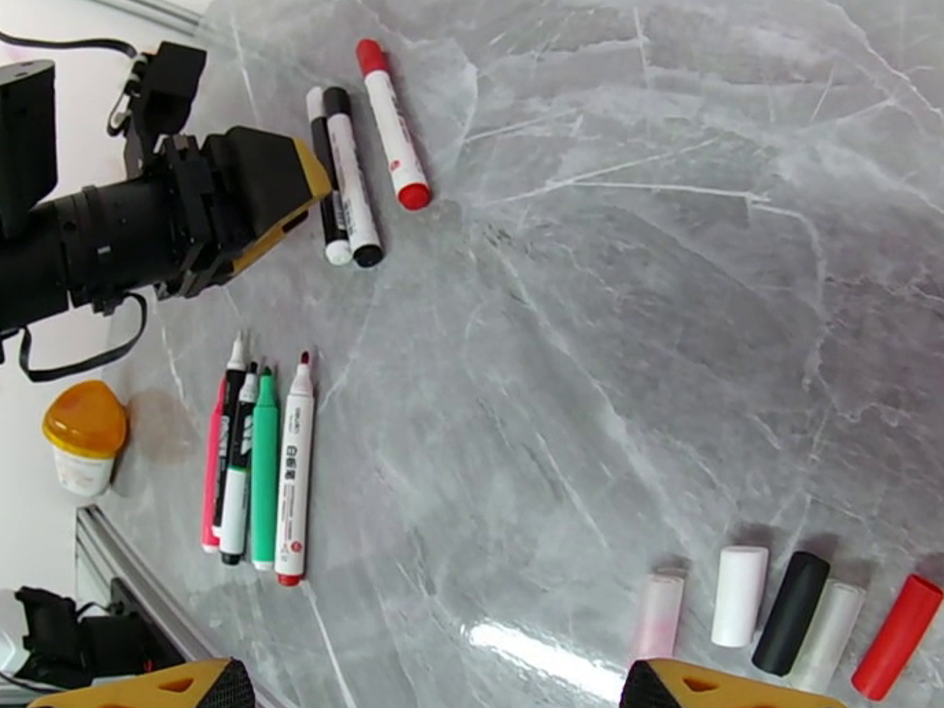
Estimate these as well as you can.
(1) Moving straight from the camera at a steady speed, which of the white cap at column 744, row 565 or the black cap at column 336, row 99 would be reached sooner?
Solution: the white cap
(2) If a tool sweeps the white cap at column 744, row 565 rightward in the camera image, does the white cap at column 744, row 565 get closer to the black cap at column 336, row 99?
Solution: no
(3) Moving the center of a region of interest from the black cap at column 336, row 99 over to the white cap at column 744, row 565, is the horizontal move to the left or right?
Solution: right
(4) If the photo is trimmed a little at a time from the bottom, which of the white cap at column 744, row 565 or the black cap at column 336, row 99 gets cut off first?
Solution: the white cap
